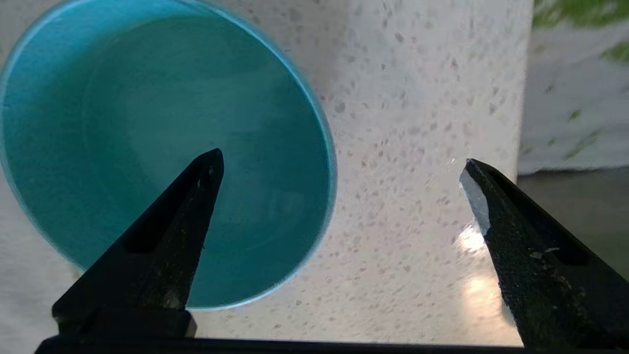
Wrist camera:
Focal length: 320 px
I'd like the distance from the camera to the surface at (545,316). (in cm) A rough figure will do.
7cm

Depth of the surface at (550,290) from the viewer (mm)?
71mm

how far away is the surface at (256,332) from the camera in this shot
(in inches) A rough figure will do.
8in

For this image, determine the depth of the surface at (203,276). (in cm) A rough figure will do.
15cm

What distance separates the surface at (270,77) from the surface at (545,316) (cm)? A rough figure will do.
13cm

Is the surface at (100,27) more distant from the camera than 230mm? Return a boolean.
False

